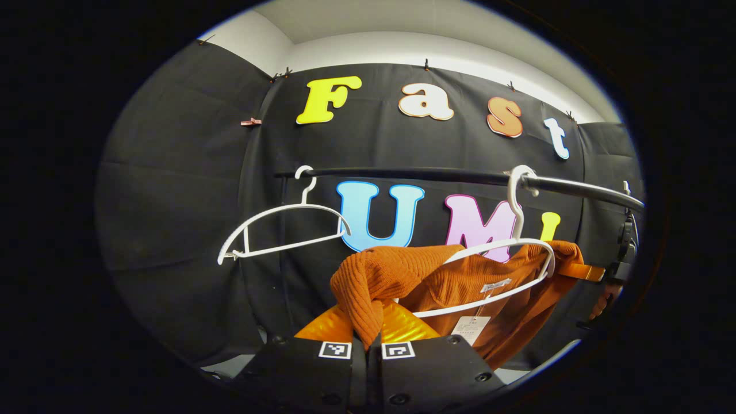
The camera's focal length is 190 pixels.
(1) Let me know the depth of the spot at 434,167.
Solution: 0.674 m
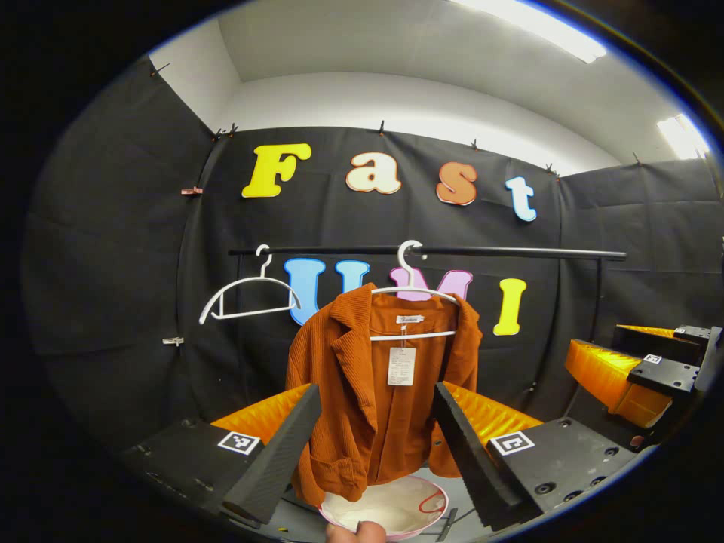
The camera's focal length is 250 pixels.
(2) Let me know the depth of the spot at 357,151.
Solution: 1.031 m
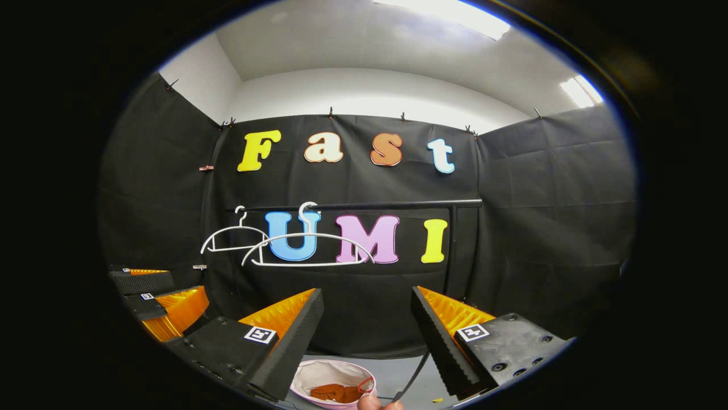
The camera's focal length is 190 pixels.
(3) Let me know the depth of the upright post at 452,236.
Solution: 0.320 m
